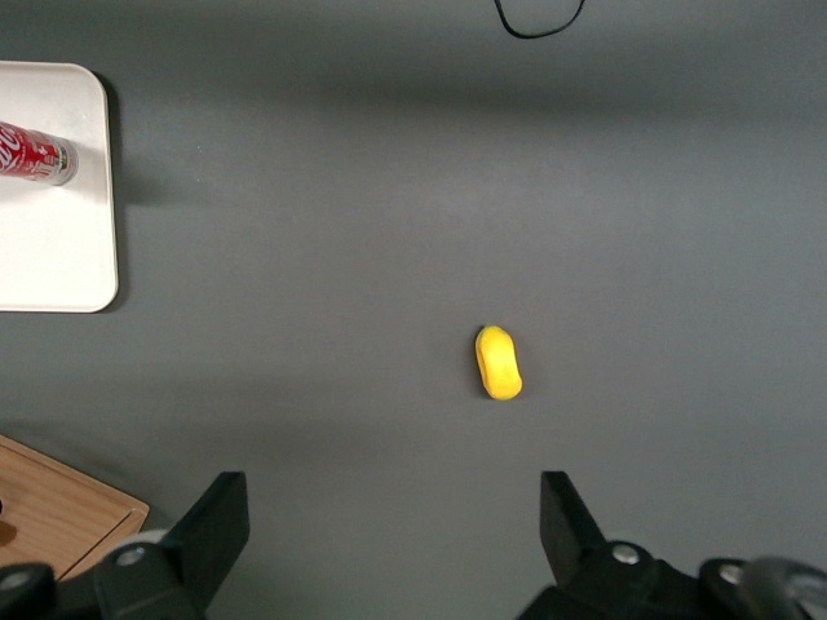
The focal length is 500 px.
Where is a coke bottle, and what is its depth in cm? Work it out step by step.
Location: (36, 154)
Edges: (31, 180), (41, 133)
Span in pixels = √((41 − 31)² + (180 − 133)²) = 48 px
Real span ≈ 5.0 cm
Depth = focal length × real span ÷ span in pixels = 500 × 5.0 ÷ 48 = 52.1 cm
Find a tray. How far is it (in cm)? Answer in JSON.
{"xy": [57, 246], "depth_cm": 55.8}
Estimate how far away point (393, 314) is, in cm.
58.4
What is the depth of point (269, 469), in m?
0.60
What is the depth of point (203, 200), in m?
0.56
